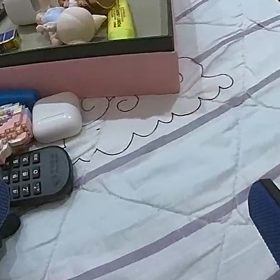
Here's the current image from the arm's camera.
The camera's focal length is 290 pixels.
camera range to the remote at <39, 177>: 20.3 centimeters.
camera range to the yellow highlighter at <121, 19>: 27.0 centimeters.
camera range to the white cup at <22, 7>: 28.8 centimeters.
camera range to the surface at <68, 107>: 22.7 centimeters.
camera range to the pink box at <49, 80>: 22.9 centimeters.
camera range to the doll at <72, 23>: 25.0 centimeters.
